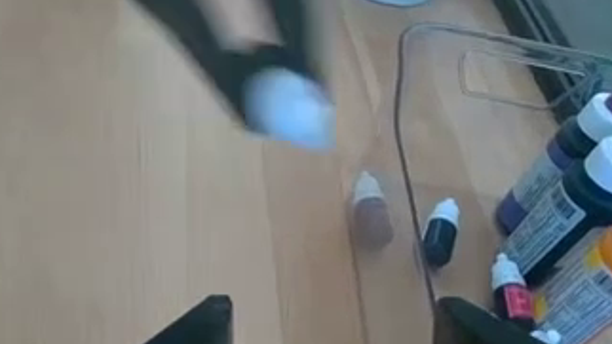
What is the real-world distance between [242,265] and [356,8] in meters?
0.288

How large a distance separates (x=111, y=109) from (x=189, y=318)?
0.985 feet

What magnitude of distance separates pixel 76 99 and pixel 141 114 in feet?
0.127

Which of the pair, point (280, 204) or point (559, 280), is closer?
point (559, 280)

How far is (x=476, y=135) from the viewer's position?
452 mm

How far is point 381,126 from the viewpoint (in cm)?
43.0

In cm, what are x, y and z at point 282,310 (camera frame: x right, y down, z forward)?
(-1.2, 7.0, 30.5)

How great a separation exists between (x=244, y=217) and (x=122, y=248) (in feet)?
0.227

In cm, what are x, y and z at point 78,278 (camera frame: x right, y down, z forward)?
(-10.8, 5.0, 28.6)

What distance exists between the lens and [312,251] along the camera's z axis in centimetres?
33.6

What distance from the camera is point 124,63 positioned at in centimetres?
40.4

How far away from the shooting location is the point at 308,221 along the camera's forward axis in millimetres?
351

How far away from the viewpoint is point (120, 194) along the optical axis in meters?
0.328

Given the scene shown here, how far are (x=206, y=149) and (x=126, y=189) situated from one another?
0.058 metres

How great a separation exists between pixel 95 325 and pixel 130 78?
17.8 centimetres

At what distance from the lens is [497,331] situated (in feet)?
0.298

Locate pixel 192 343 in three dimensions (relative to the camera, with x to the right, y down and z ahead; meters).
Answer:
(-0.016, 0.024, 0.083)

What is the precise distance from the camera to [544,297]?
325 mm

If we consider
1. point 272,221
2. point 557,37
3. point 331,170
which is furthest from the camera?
point 557,37

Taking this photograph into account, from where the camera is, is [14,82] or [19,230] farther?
[14,82]

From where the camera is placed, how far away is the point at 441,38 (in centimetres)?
53.3

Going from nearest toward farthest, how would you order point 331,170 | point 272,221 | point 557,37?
point 272,221, point 331,170, point 557,37

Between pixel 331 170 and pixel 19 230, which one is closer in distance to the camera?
pixel 19 230
